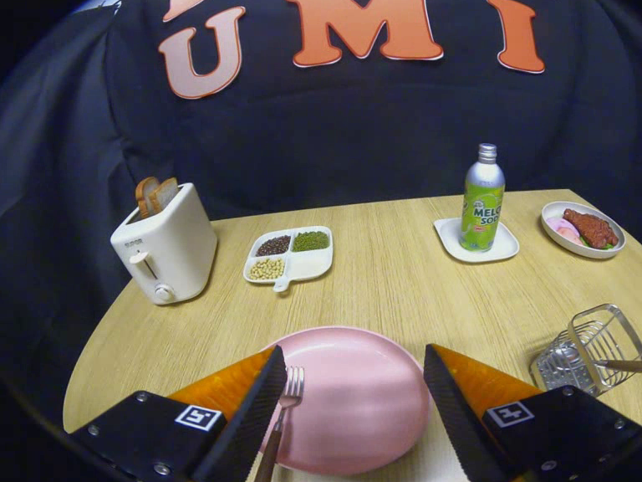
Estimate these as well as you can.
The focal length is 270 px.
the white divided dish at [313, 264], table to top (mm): 20
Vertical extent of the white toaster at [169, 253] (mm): 168
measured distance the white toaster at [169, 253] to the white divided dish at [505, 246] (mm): 542
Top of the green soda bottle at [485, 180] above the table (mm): 193
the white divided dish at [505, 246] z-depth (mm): 426
